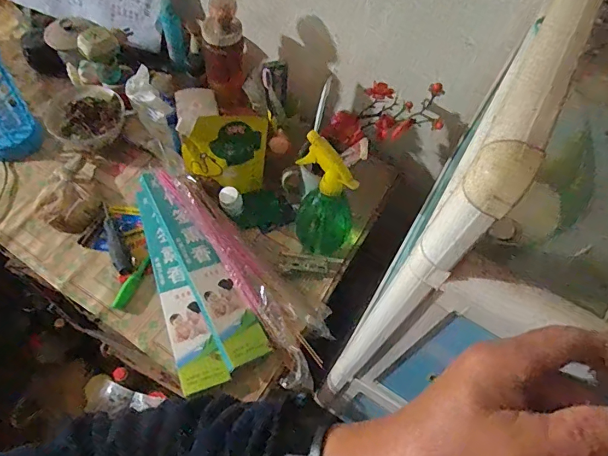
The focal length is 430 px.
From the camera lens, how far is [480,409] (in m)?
0.21

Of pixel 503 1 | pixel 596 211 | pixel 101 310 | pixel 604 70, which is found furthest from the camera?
pixel 101 310

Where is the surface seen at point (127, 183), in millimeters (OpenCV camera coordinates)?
(-303, -75, 728)

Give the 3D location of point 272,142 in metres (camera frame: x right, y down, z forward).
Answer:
(-0.052, -0.136, 0.688)

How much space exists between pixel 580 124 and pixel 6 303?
1293mm

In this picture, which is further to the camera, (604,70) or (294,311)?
(294,311)

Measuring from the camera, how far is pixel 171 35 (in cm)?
84.4

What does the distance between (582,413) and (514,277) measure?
0.08m

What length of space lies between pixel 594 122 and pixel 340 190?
31.2 centimetres

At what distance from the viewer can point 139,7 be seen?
799mm

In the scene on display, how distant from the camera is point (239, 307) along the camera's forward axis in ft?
2.04

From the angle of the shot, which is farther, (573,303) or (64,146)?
(64,146)

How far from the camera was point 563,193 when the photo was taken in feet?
1.02

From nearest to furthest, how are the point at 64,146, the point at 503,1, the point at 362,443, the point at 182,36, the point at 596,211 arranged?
the point at 362,443 < the point at 596,211 < the point at 503,1 < the point at 64,146 < the point at 182,36

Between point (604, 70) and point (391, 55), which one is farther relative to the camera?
point (391, 55)

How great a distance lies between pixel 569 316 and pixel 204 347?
0.46 metres

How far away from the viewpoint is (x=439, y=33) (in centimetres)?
60.6

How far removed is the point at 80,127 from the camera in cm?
73.0

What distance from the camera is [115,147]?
74.7cm

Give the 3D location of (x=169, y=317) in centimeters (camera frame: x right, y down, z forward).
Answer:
(-19.3, 12.7, 60.7)

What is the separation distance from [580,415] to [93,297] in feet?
2.04

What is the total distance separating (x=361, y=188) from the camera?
2.346 feet

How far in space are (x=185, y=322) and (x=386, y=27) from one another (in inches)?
20.50
